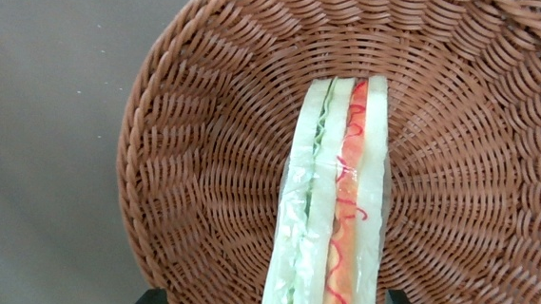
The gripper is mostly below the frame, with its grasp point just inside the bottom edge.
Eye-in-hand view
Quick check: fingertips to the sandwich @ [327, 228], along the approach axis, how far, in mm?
12 mm
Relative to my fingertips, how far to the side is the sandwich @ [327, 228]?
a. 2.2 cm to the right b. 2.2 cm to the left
a. 2.2 cm to the right
